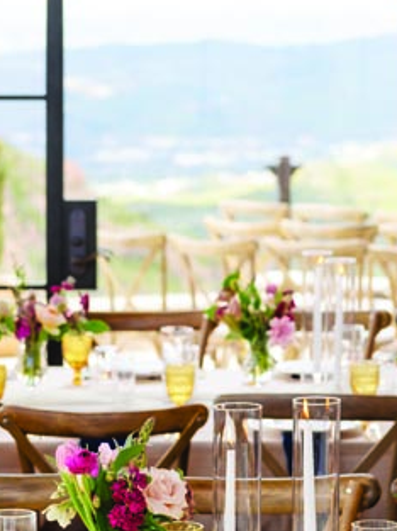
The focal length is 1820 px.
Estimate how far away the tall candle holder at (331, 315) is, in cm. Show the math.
Opposite edges: (334, 255), (334, 390)
Physical span: about 37.8 cm
Span in the image = 390 - 255 = 135 px
Distance from the camera = focal length * physical span / span in the image = 1820 * 37.8 / 135 = 509.6 cm
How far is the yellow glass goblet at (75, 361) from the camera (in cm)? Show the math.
Opposite edges: (84, 331), (73, 384)
Physical span: about 15.7 cm
Span in the image = sqrt((84 - 73)^2 + (384 - 331)^2) = 54 px
Distance from the camera = focal length * physical span / span in the image = 1820 * 15.7 / 54 = 529.1 cm
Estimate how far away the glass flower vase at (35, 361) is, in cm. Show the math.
Opposite edges: (34, 338), (33, 384)
Physical span: about 13.1 cm
Span in the image = sqrt((34 - 33)^2 + (384 - 338)^2) = 46 px
Distance from the camera = focal length * physical span / span in the image = 1820 * 13.1 / 46 = 518.3 cm
